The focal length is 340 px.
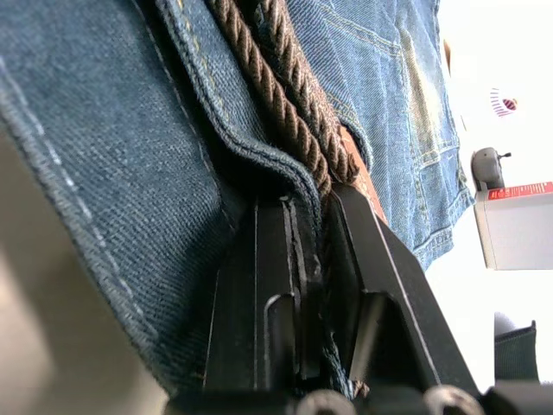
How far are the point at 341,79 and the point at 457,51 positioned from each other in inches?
24.20

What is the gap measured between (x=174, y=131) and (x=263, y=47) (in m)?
0.031

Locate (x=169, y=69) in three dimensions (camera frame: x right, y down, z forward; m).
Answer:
(-0.025, -0.030, 0.076)

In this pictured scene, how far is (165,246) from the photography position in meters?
0.071

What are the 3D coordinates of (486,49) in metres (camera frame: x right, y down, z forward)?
(0.368, -0.274, 0.599)

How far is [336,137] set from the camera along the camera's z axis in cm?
8.8

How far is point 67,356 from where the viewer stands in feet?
0.225

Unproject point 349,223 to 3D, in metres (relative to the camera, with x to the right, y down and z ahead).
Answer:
(0.015, 0.004, 0.071)

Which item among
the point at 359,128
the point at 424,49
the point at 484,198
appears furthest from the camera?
the point at 484,198

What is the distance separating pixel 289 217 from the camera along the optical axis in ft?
0.254

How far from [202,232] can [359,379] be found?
0.146 feet

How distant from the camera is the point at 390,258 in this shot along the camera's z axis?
6.5 centimetres

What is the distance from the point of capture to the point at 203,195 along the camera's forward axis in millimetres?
79

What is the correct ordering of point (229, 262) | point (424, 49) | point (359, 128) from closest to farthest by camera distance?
point (229, 262)
point (359, 128)
point (424, 49)

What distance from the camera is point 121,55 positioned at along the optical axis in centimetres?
7.0

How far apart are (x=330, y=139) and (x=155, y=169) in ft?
0.140

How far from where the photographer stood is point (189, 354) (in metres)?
0.068

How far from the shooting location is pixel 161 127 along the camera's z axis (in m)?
0.074

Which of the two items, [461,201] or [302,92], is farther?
[461,201]

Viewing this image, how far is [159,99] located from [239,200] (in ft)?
0.098

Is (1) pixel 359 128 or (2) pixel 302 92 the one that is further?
(1) pixel 359 128

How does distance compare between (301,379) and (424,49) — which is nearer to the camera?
(301,379)
